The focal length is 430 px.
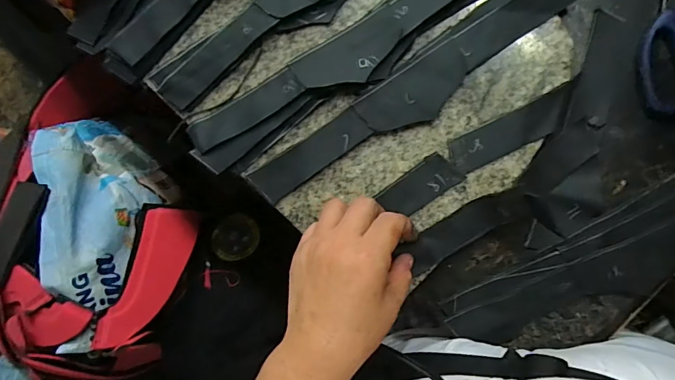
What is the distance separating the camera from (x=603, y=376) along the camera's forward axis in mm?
279

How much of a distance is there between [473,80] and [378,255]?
6.50 inches

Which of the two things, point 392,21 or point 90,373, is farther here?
point 90,373

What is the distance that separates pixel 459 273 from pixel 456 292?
0.02 m

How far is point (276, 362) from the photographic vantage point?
0.28 m

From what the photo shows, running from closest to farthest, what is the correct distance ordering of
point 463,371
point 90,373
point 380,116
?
point 463,371, point 380,116, point 90,373

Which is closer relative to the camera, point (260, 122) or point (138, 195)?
point (260, 122)

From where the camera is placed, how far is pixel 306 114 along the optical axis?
1.160 feet

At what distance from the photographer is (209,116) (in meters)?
0.36

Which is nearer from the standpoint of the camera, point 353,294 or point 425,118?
point 353,294

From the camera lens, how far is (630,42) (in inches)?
13.48

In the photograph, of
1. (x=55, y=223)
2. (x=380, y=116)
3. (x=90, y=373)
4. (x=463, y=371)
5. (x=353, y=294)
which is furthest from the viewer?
(x=90, y=373)

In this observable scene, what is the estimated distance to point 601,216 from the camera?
33.9cm

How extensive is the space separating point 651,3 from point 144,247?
0.56 m

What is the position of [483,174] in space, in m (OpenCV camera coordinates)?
(0.115, -0.012, 0.339)

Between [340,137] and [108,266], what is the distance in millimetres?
332

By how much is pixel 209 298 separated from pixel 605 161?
0.48 m

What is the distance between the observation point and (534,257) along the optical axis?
348mm

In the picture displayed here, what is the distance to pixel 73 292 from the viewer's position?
46.8 cm

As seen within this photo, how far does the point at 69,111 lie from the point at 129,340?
334 mm

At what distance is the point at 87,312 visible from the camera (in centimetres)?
48.1

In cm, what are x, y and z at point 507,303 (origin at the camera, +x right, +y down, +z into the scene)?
(13.9, 9.3, 34.9)

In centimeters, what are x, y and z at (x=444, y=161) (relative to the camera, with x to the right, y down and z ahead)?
(8.6, -2.3, 34.2)
